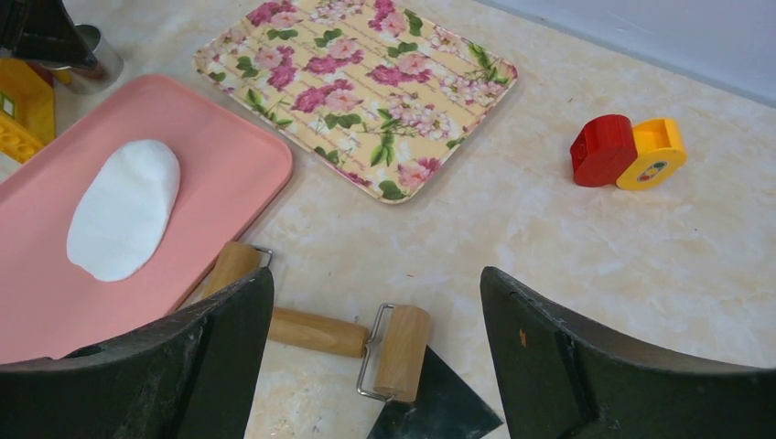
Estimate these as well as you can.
the dough distance to camera: 0.351 metres
the dough real-world length: 0.128 metres
